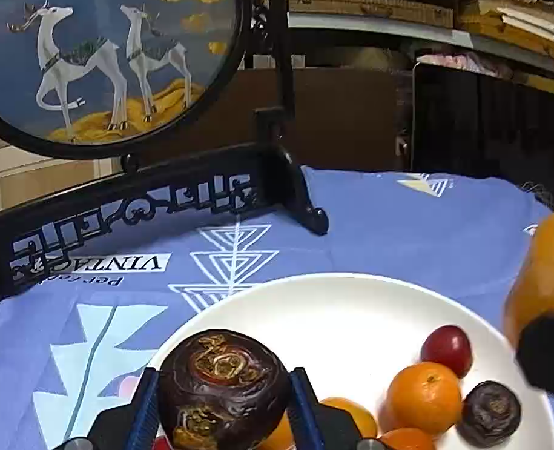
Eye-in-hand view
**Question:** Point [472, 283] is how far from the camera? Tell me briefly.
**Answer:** The range from the camera to point [472, 283] is 33.5 cm.

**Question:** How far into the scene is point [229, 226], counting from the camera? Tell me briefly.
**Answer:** Looking through the camera, point [229, 226] is about 44.3 cm away.

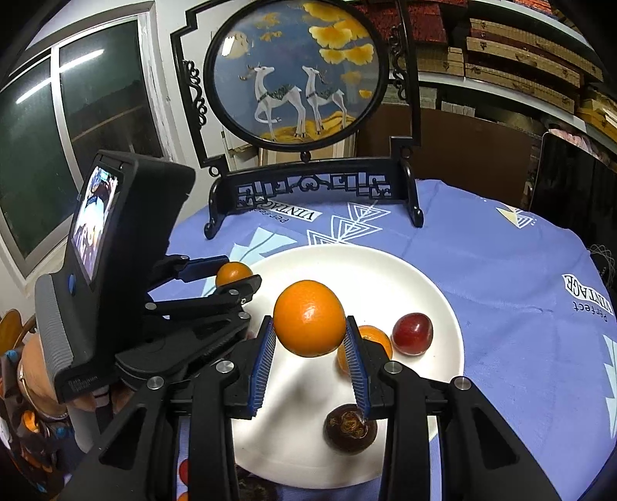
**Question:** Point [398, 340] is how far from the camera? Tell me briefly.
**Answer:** The range from the camera to point [398, 340] is 18.6 cm.

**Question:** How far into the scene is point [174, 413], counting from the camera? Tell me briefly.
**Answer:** Looking through the camera, point [174, 413] is about 5.8 cm away.

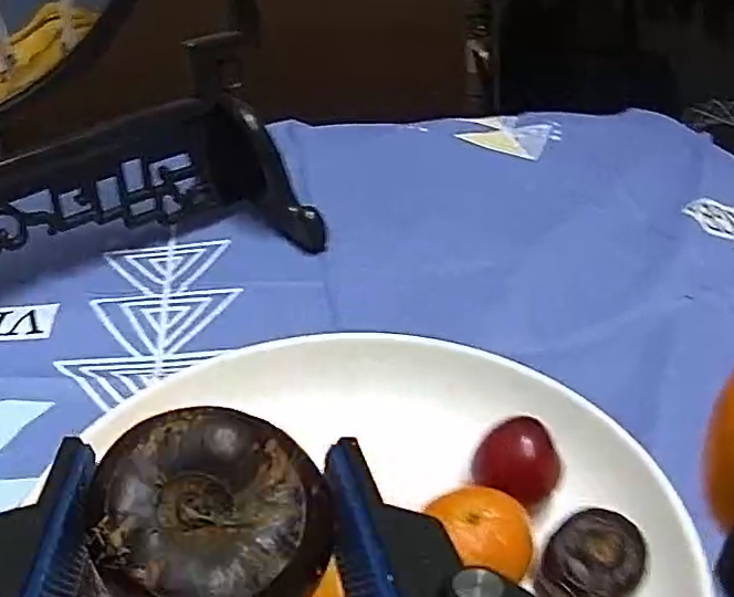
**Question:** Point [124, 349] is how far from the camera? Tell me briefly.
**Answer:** The range from the camera to point [124, 349] is 35.6 cm.

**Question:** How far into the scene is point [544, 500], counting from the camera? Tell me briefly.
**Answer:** Looking through the camera, point [544, 500] is about 25.4 cm away.

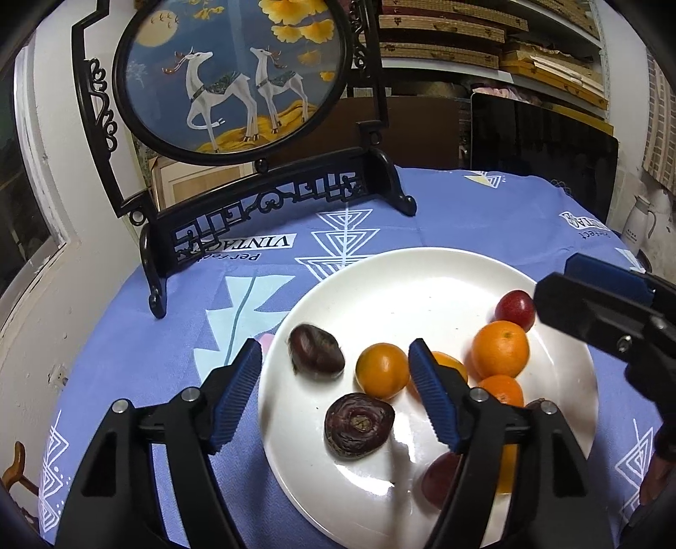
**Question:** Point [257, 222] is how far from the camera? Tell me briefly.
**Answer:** The range from the camera to point [257, 222] is 35.2 cm.

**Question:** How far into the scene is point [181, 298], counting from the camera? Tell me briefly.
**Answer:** Looking through the camera, point [181, 298] is about 28.2 cm away.

